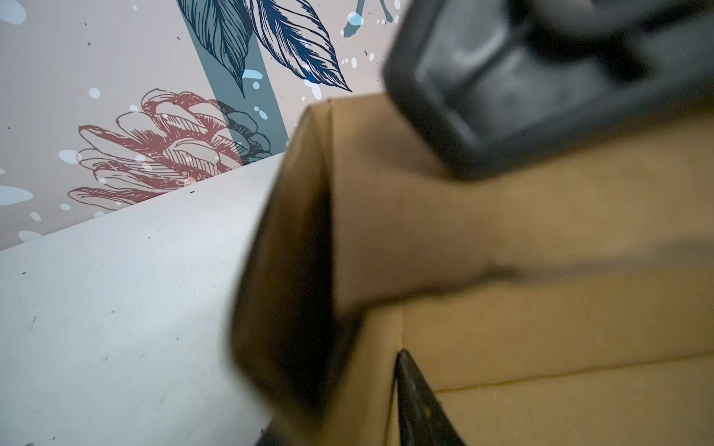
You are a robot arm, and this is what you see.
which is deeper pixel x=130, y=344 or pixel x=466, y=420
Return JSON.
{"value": "pixel x=130, y=344"}

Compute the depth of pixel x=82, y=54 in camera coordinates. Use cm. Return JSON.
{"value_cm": 29.0}

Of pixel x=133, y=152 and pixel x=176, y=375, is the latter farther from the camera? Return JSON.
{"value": false}

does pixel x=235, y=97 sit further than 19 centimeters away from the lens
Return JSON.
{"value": true}

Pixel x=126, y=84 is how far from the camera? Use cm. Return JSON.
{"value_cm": 32.0}

